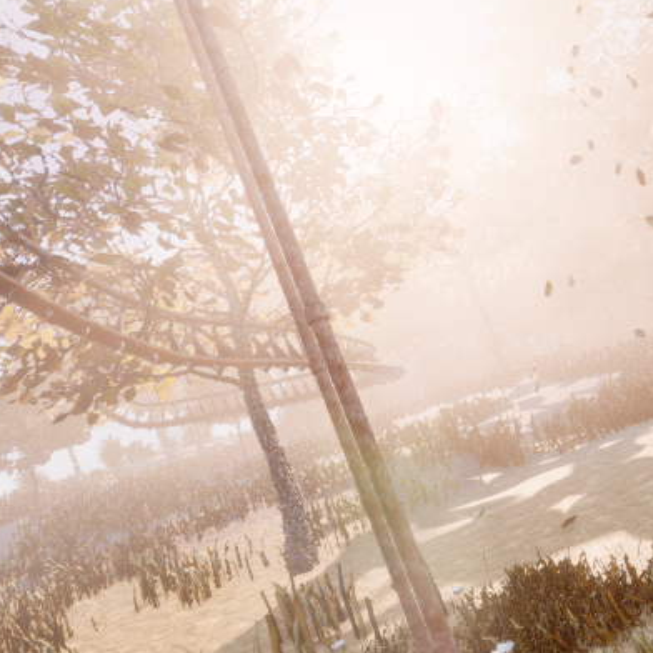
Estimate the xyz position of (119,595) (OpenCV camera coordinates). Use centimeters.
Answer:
(-712, 946, 2048)

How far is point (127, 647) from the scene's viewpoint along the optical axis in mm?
15129

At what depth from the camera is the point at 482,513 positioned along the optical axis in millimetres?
9622

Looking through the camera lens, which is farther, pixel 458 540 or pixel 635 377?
pixel 635 377

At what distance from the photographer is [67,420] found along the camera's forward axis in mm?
52035

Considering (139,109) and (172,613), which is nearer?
(172,613)

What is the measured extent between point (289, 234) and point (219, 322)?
14.2 m

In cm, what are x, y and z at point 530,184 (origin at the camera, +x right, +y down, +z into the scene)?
(1721, -1198, 4230)

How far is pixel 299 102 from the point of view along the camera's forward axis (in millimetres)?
12451

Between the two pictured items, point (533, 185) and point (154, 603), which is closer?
point (154, 603)

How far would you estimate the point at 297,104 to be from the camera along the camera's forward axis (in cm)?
1248

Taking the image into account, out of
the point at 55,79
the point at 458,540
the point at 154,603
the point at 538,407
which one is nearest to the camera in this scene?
the point at 458,540

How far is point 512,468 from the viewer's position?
62.9 feet

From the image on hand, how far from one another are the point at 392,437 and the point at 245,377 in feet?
49.9

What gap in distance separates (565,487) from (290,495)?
26.3 ft

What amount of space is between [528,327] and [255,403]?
60050 millimetres

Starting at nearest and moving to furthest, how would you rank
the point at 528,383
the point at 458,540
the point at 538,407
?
the point at 458,540 < the point at 538,407 < the point at 528,383

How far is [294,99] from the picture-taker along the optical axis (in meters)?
12.6

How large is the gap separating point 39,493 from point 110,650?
48254mm

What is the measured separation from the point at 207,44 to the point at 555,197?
50972mm

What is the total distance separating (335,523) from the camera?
19499mm

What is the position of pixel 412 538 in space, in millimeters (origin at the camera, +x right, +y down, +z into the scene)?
(694, 1650, 4171)

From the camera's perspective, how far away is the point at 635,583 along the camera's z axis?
535 cm
